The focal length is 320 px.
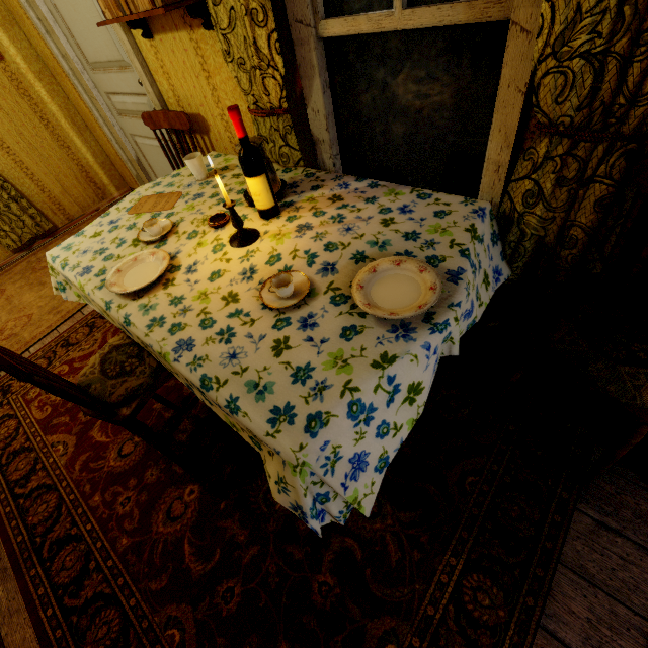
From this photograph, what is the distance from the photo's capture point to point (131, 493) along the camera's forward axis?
1744mm

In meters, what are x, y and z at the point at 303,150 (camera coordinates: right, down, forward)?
(-0.13, -1.07, 2.00)

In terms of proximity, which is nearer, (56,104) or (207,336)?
(207,336)

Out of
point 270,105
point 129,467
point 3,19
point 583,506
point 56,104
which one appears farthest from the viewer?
point 56,104

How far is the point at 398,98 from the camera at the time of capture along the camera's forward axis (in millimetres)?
1502

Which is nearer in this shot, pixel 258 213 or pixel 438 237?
pixel 438 237

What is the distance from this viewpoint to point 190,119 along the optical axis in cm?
232

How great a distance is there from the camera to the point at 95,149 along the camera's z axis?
3975 mm

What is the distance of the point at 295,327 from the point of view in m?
1.11

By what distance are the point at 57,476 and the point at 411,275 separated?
7.46 feet

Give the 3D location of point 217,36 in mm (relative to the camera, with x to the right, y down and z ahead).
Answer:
(-542, -1457, 1645)

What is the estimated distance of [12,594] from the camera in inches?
61.1

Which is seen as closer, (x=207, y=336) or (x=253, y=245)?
(x=207, y=336)

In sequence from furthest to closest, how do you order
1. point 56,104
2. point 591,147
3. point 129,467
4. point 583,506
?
1. point 56,104
2. point 129,467
3. point 583,506
4. point 591,147

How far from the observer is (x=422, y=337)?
3.27ft

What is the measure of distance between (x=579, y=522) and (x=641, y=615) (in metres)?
0.29

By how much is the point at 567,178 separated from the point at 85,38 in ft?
12.3

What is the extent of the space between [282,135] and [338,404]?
62.8 inches

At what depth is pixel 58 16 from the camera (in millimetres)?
2734

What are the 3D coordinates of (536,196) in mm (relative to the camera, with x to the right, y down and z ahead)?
(790, -473, 1206)

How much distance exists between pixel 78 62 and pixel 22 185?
59.4 inches

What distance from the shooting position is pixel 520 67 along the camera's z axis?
110cm

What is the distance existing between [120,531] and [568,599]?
6.46 ft
